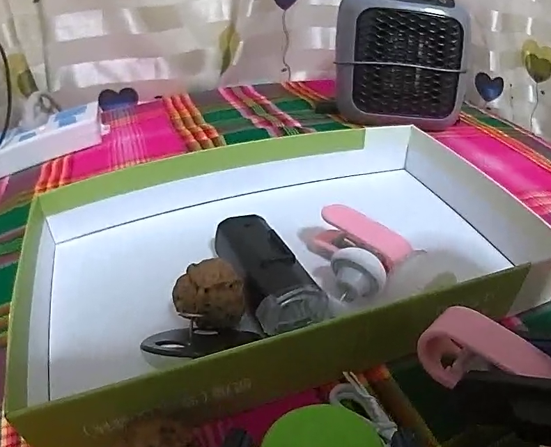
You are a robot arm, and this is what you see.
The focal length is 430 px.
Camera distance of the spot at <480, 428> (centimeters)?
13.0 cm
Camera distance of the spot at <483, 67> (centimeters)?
54.6 cm
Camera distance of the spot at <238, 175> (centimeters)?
25.7 cm
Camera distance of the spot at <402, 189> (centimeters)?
27.6 cm
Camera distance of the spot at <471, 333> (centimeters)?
12.1 cm
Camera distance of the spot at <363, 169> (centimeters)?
28.7 cm
